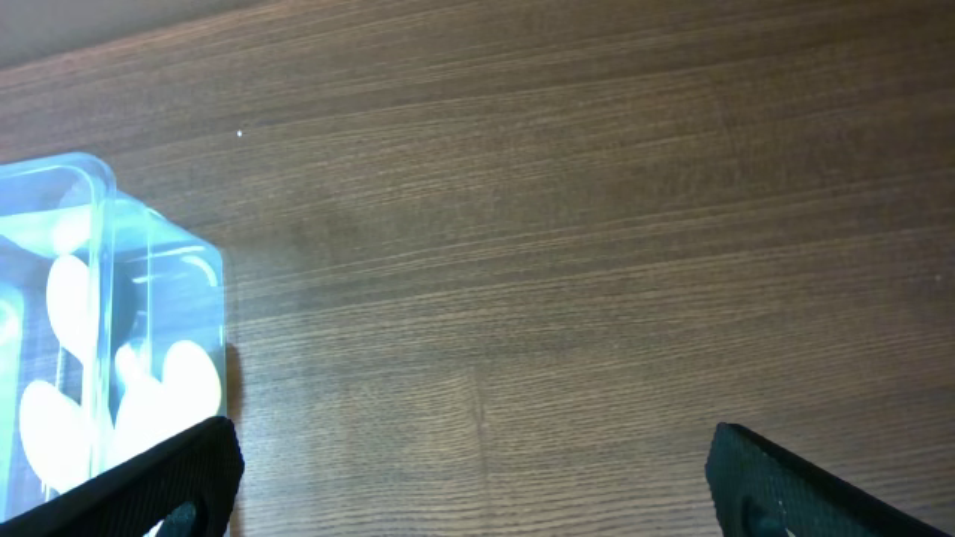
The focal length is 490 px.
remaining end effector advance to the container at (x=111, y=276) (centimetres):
18.5
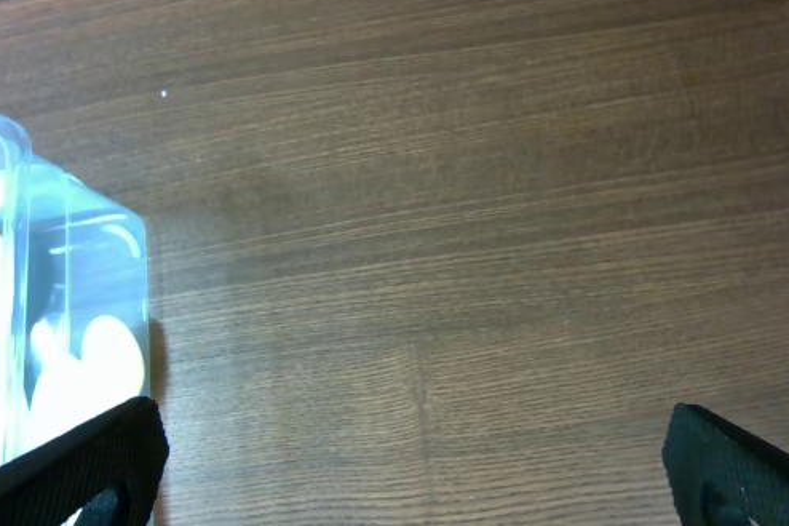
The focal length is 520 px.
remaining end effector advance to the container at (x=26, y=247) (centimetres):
19.0
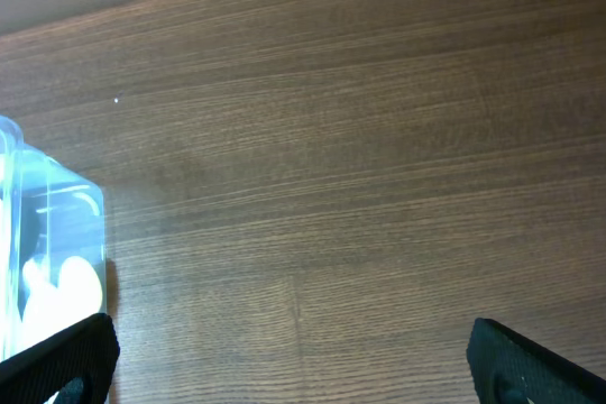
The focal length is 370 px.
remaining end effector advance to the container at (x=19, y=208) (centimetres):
17.4
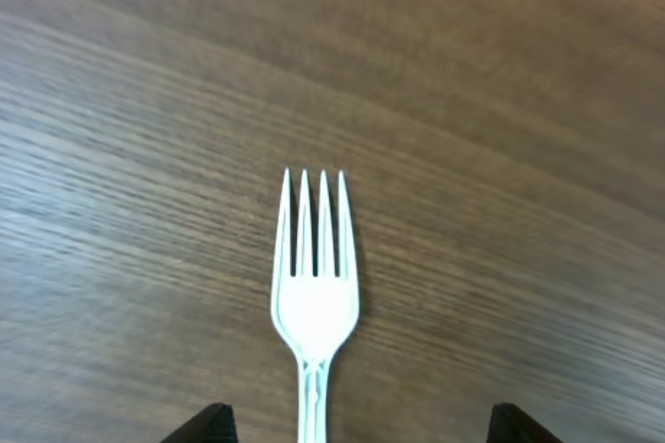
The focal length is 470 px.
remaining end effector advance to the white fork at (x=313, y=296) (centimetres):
6.4
